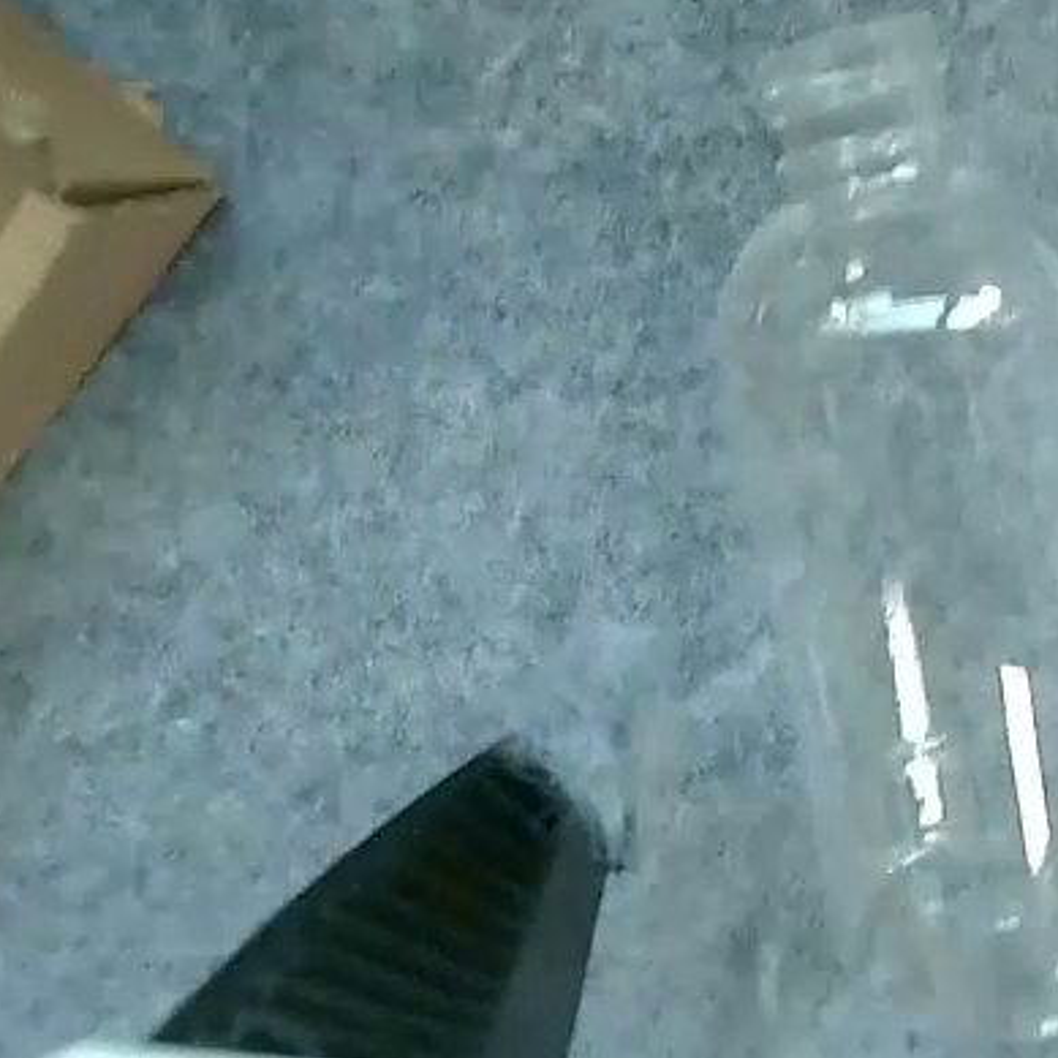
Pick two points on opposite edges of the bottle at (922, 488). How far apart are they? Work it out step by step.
Real size ≈ 14.8 cm
Edge pixels: (850, 28), (1009, 1038)
Apparent size = √((1009 − 850)² + (1038 − 28)²) = 1022 px
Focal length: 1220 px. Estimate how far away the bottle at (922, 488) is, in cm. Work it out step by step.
Depth = focal length × real size ÷ apparent size = 1220 × 14.8 ÷ 1022 = 17.7 cm
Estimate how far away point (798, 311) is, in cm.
15.9
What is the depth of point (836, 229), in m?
0.16
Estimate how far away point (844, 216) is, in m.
0.15
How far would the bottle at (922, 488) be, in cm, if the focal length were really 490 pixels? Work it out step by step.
Depth = focal length × real size ÷ apparent size = 490 × 14.8 ÷ 1022 = 7.1 cm
